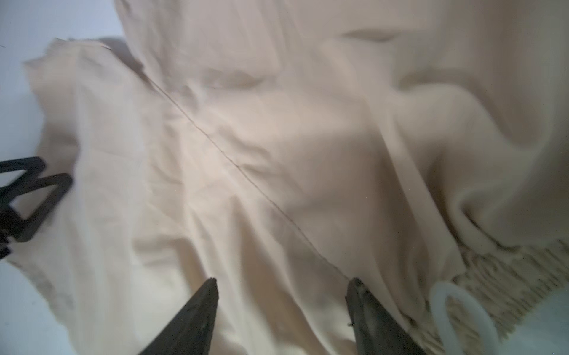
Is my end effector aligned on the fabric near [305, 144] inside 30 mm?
no
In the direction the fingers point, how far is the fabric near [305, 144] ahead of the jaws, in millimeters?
about 62 mm
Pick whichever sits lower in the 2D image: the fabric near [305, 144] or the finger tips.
the finger tips
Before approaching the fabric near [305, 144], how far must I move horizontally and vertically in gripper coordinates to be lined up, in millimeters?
right: 16 mm; up: 45 mm
